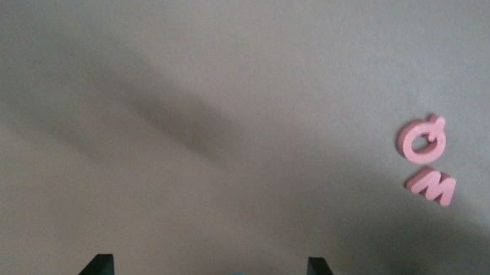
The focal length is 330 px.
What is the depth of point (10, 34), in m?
0.24
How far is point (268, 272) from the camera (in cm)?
30.3
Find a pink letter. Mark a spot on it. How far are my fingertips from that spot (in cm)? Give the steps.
Where the fingertips would meet: pixel (211, 273), depth ≈ 16.4 cm
Pink letter: pixel (437, 184), depth ≈ 25.7 cm
Forward = object depth - fingertip depth = 25.7 - 16.4 = 9.3 cm
Right of the fingertips ≈ 17.2 cm
Down from the fingertips ≈ -3.5 cm
Total distance = √(forward² + right² + down²) = √(9.3² + 17.2² + (-3.5)²) = 19.9 cm
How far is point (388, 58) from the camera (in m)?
0.23
